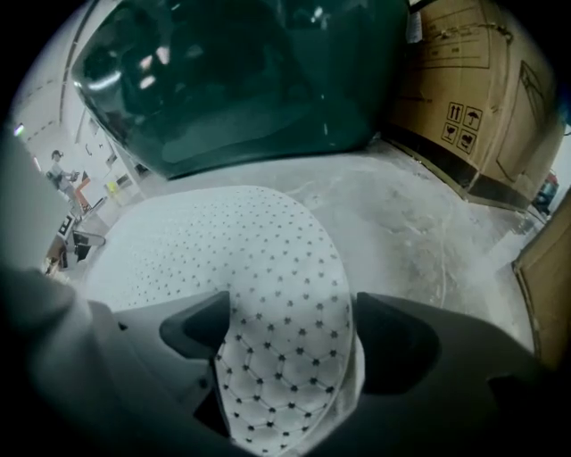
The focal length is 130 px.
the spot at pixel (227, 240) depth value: 15.3 centimetres.
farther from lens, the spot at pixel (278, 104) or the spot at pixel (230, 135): The spot at pixel (230, 135).
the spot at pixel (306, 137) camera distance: 27.4 centimetres.
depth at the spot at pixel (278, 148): 29.7 centimetres.
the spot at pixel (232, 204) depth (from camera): 20.2 centimetres.
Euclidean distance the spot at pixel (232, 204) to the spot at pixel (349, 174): 21.9 centimetres.
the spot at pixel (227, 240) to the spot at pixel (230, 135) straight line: 27.4 centimetres.
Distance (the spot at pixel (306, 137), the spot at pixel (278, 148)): 7.1 centimetres.
